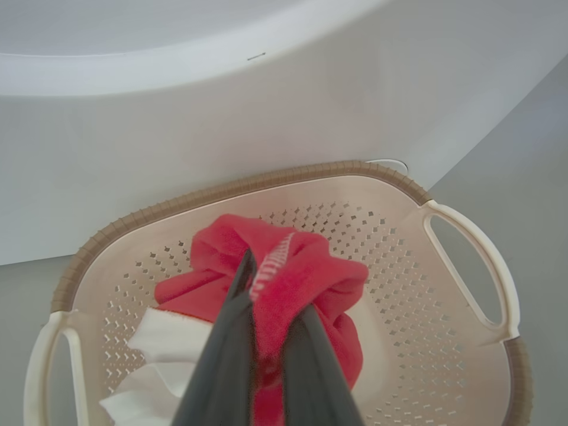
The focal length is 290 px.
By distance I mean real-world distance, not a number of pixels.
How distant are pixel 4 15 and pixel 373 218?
300 mm

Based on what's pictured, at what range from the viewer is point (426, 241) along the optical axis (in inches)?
10.19

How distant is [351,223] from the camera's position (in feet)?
1.012

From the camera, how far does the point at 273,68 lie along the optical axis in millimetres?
187

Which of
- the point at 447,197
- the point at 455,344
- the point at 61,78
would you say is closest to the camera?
the point at 61,78

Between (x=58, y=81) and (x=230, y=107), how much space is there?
109mm

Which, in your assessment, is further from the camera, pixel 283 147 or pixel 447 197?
pixel 447 197

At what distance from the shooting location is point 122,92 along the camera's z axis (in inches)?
7.31

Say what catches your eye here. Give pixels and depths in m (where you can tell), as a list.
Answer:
- basket (420, 266): 0.265 m
- clothes (314, 278)

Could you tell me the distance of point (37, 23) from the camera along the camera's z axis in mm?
139

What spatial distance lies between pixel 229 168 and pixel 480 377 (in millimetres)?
251

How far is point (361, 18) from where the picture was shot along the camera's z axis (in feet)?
0.538

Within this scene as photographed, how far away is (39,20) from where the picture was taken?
13.9 cm

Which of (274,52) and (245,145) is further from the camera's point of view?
(245,145)

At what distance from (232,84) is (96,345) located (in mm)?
201

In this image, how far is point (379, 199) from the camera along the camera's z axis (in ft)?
0.931

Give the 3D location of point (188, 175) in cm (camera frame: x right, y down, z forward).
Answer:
(-8.6, -3.4, 25.7)

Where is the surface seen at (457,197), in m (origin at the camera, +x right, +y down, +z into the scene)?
(0.252, -0.022, 0.436)
